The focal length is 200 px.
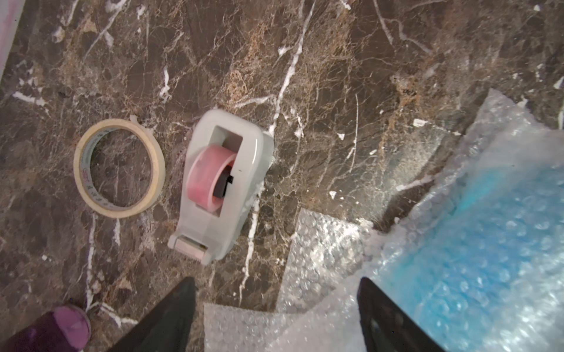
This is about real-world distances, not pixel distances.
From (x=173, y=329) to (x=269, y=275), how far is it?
0.436ft

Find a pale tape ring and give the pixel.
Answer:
(119,167)

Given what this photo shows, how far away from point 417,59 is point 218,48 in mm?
179

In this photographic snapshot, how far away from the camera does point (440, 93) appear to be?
17.2 centimetres

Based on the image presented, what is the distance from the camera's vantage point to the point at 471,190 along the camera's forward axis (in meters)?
0.159

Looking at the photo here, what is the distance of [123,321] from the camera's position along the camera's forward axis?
0.215m

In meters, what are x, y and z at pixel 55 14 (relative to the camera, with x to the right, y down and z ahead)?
(-0.223, -0.155, 0.200)

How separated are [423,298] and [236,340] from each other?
17.3 cm

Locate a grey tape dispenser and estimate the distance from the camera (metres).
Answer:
(219,188), 0.143 metres

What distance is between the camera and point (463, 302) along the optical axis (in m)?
0.125

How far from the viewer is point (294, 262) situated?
0.619 feet

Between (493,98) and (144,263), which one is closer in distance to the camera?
(493,98)

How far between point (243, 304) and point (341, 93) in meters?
0.215

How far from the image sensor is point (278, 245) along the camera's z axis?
19.4 cm

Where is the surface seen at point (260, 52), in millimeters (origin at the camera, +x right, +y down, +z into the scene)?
(-14, -107, 183)

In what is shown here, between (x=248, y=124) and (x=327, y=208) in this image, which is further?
(x=327, y=208)

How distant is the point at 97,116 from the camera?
0.203 metres

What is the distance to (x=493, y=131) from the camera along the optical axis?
15.6 centimetres

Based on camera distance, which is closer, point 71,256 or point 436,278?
point 436,278
